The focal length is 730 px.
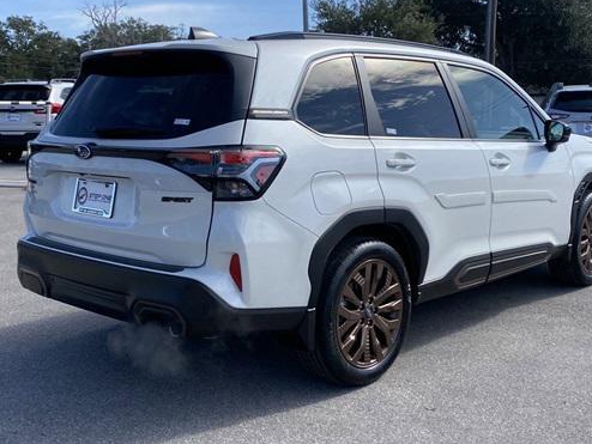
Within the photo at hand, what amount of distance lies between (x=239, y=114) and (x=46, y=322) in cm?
266

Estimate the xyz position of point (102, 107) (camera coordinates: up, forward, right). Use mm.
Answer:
(629, 4013, -1057)

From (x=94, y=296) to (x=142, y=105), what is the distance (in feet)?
3.31

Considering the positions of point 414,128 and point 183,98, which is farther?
point 414,128

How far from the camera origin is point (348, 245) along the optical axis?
12.7ft

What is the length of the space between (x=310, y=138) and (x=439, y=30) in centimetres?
3660

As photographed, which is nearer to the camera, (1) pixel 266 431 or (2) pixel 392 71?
(1) pixel 266 431

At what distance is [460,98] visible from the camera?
4727mm

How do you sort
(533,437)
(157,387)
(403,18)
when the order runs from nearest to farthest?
(533,437)
(157,387)
(403,18)

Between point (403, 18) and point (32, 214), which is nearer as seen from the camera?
point (32, 214)

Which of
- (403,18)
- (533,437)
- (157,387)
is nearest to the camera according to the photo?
(533,437)

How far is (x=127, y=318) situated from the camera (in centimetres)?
366

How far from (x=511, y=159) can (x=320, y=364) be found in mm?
2089

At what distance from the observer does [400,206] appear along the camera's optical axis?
4.03 meters

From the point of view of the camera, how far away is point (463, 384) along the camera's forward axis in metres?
4.07

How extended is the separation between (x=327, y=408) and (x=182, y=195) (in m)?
1.35

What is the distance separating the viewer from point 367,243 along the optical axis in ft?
12.9

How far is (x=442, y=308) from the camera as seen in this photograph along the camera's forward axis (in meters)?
5.56

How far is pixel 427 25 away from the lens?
2889 centimetres

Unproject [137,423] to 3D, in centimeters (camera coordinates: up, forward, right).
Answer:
(-100, 364, -79)

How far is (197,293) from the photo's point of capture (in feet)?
11.0

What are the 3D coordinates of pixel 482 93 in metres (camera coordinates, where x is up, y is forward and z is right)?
(0.89, 4.99, 1.30)

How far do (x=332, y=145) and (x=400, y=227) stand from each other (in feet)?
2.32
